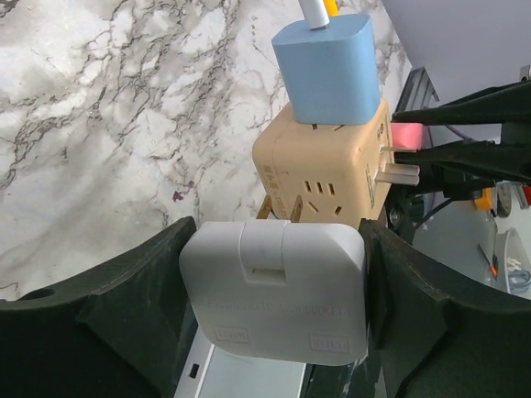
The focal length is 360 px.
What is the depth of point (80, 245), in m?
0.23
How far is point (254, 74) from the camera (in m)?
0.38
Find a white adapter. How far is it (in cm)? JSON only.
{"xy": [276, 287], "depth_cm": 11.8}
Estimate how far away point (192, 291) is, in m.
0.13
